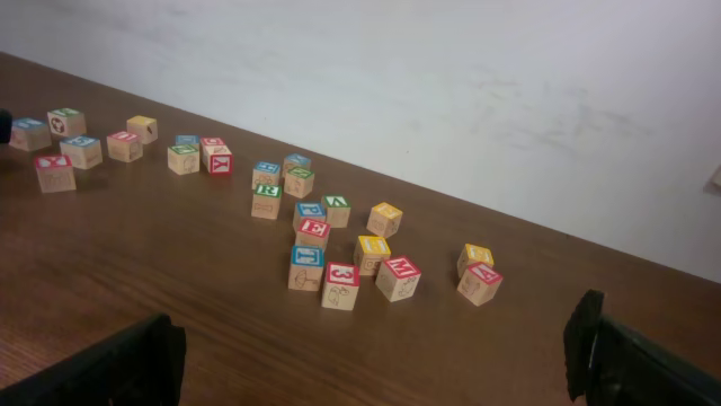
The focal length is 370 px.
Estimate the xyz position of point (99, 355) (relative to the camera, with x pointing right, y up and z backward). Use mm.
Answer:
(-47, -28, -67)

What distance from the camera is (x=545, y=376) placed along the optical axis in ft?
1.06

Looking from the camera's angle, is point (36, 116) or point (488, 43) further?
point (36, 116)

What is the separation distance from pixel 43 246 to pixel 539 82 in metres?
0.61

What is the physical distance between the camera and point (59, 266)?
0.31 m

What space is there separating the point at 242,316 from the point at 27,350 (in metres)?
0.14

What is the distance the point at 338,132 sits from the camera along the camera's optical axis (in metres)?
0.64

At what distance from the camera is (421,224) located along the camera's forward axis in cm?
51.6

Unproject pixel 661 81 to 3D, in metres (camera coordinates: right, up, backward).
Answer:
(0.395, 0.155, -0.469)

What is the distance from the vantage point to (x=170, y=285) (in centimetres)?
32.1

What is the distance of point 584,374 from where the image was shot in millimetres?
84

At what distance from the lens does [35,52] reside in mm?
761

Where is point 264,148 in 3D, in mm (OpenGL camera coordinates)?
(-160, 92, -627)

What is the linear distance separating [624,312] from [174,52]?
0.81 metres

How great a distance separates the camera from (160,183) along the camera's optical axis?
0.46 m

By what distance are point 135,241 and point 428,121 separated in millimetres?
433

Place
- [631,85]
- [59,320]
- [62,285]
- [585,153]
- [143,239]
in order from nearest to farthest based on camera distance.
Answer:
[59,320], [62,285], [143,239], [631,85], [585,153]

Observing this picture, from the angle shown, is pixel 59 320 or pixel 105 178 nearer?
pixel 59 320

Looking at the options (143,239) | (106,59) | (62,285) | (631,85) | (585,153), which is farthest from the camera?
(106,59)

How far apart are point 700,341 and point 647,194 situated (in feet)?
0.68

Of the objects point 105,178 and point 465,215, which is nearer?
point 105,178

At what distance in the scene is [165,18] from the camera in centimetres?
64.3

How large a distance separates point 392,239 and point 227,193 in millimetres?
224
